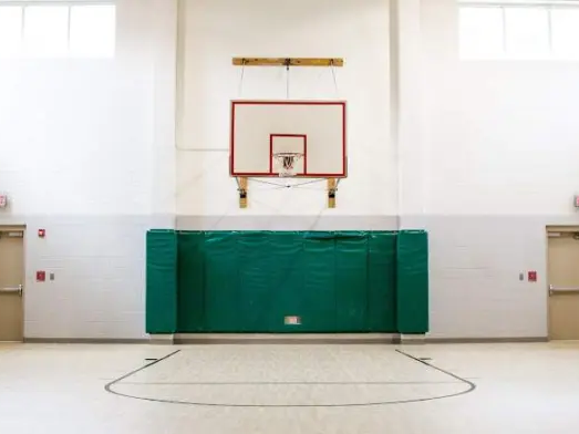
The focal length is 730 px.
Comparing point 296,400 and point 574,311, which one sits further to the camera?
point 574,311

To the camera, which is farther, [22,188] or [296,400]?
[22,188]

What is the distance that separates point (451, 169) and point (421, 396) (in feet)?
24.4

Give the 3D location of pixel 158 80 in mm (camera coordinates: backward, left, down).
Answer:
(-14170, 2518, -2636)

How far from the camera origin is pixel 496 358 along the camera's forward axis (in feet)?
37.0

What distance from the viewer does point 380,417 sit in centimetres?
641

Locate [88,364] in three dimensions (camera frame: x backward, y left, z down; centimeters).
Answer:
(-1055, 289, 212)

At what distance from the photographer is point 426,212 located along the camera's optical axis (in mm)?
14143

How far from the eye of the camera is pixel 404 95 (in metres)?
14.1

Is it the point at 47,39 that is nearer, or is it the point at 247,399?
the point at 247,399

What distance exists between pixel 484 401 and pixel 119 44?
33.8 feet

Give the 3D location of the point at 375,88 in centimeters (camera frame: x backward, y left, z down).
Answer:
(-1454, -172, -256)

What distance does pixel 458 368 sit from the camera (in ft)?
33.0

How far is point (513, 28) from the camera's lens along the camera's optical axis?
1445cm

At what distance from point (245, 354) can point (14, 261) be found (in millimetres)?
5248

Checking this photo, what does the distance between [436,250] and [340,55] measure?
14.1ft

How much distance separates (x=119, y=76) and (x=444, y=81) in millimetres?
6372

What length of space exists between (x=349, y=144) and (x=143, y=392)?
781 centimetres

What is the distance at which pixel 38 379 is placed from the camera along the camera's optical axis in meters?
9.03

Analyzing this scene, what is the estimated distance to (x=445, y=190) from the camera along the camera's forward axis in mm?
14209

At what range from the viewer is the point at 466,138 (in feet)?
46.9
